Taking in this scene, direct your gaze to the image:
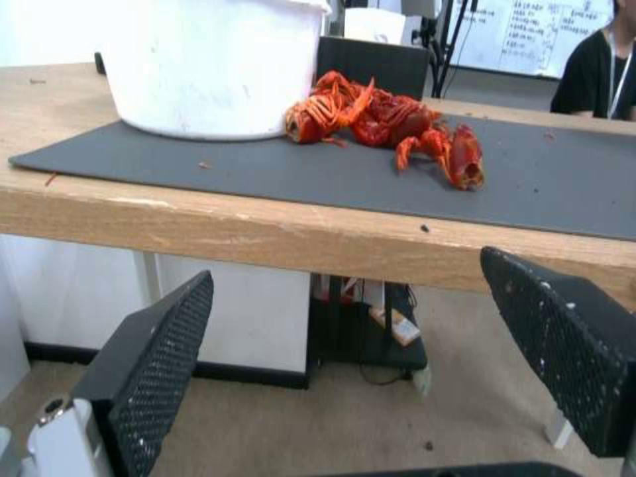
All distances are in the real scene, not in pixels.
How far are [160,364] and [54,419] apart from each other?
0.079 feet

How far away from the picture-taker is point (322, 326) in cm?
121.8

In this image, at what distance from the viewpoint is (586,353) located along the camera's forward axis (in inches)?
2.88

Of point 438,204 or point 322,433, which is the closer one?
point 438,204

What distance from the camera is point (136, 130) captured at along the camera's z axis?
0.904ft

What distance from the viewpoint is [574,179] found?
0.29 metres

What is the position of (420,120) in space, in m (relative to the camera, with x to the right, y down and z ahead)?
(0.093, -0.084, 0.286)

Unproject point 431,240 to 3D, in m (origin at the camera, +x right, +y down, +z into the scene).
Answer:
(0.062, -0.002, 0.174)

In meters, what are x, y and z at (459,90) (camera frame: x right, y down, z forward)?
(1.283, -1.051, 2.862)

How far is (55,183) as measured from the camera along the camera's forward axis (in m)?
0.18

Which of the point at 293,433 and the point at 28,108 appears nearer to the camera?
the point at 28,108

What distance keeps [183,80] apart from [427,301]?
56.88 inches

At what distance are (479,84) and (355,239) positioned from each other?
3.21 meters

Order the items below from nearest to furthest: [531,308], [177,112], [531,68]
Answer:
[531,308] → [177,112] → [531,68]

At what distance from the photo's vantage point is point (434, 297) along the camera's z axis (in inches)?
60.57

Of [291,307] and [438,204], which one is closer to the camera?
[438,204]

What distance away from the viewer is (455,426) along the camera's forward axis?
1.03m

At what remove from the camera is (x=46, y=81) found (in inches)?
16.90

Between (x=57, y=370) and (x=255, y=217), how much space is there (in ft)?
4.16

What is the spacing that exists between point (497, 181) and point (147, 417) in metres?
0.27

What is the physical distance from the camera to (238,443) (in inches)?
37.04

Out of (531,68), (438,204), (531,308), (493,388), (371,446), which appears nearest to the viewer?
(531,308)

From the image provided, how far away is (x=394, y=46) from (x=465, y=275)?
0.57 metres
